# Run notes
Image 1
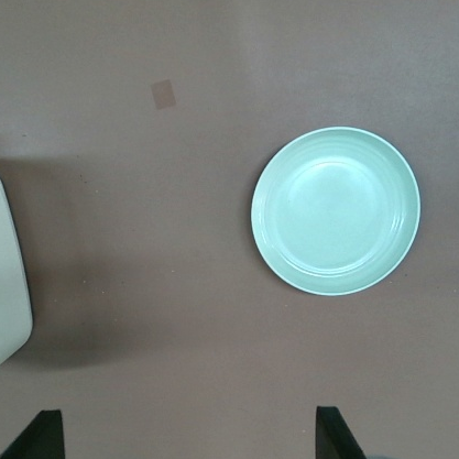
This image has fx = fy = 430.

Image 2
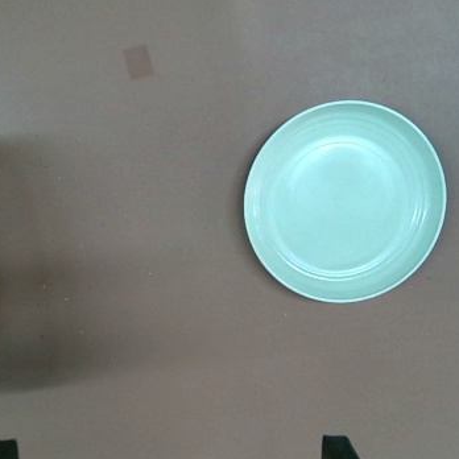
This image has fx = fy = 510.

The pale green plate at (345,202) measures 20 cm across.
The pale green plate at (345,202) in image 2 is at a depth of 52 cm.
